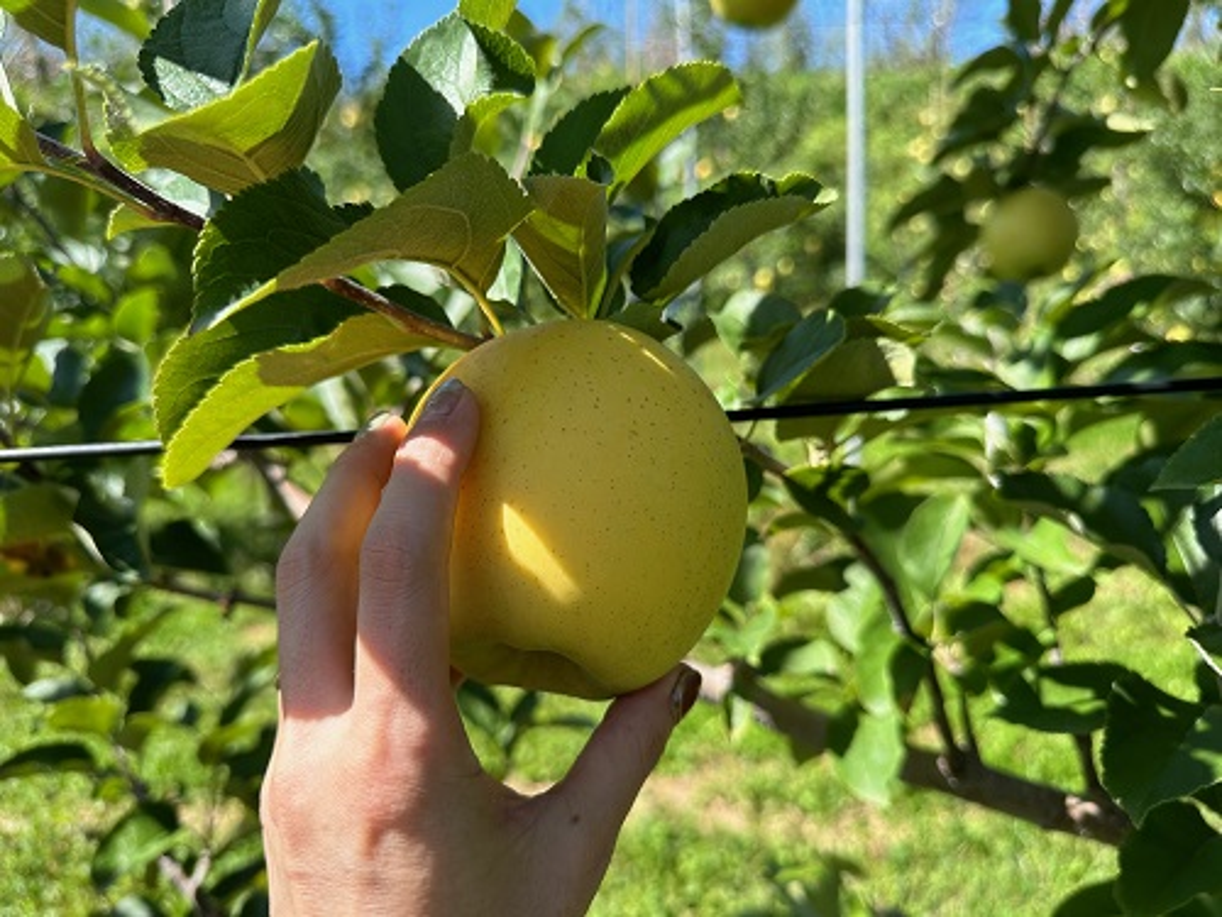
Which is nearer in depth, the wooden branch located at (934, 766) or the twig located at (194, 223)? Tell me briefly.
the twig
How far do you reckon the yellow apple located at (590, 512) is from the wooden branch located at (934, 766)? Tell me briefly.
Around 37.7 centimetres.
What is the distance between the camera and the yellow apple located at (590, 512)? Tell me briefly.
It's about 51.9 centimetres away.
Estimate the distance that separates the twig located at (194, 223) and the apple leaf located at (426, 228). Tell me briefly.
Around 8.7 centimetres, point to point.
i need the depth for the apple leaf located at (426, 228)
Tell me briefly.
About 50.5 centimetres.
